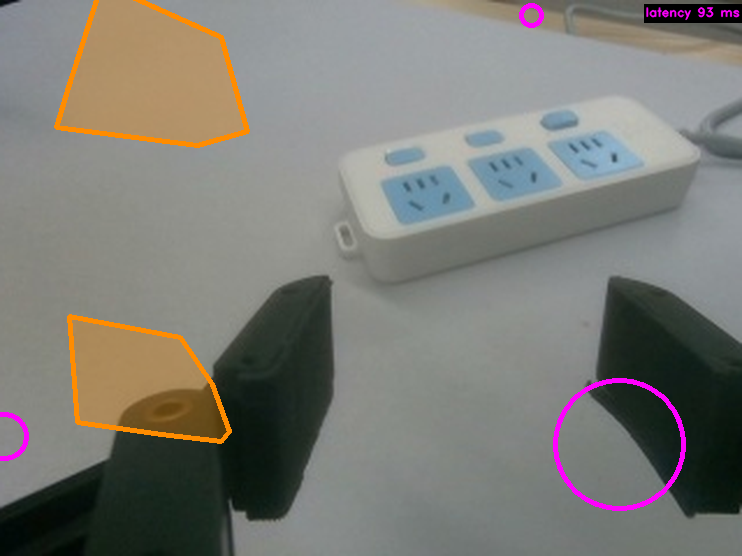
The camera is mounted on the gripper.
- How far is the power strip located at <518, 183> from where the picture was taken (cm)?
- 22.5 cm
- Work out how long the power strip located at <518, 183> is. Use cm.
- 17.6 cm
